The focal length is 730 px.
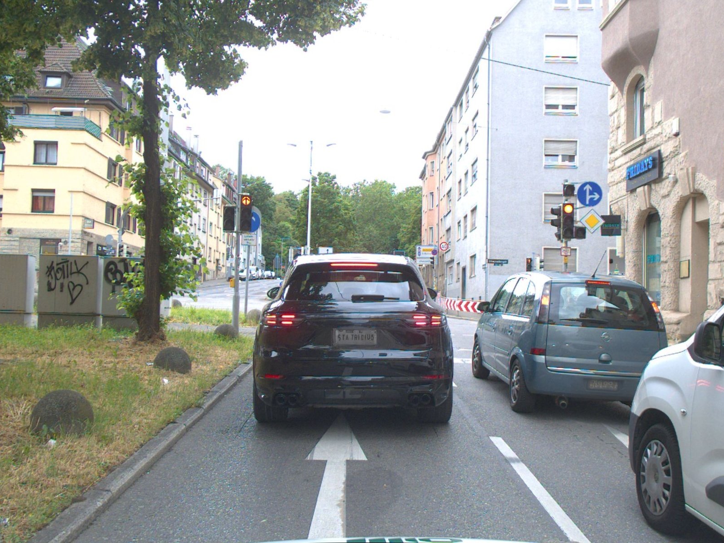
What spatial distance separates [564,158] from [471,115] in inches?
278

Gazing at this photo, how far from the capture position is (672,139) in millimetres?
16022

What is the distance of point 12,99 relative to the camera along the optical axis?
1180cm

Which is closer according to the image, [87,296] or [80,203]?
[87,296]

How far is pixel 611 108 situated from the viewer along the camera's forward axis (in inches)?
779

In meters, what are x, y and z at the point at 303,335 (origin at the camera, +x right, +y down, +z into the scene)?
(-0.54, 0.56, 6.71)

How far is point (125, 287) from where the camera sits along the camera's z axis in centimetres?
1407

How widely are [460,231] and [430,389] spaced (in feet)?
147

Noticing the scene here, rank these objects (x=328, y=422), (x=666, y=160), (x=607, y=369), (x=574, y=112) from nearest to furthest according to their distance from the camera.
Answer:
(x=328, y=422) < (x=607, y=369) < (x=666, y=160) < (x=574, y=112)

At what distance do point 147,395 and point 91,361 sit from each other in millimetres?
2367

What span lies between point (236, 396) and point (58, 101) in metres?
48.1

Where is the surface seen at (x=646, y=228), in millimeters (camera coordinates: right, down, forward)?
(7012, -1017, 17976)

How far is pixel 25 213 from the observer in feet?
157

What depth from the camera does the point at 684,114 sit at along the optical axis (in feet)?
50.7

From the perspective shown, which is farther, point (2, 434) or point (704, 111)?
point (704, 111)

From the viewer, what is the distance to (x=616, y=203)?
766 inches

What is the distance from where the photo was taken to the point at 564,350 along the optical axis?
7.88 meters

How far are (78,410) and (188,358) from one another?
143 inches

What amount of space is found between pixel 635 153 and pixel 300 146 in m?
33.1

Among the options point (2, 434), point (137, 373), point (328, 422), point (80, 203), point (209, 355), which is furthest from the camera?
point (80, 203)

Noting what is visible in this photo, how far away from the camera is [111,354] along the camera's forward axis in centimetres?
1035

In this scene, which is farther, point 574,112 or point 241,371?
point 574,112

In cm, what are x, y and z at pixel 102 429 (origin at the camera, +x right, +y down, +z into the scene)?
(-215, 125, 606)
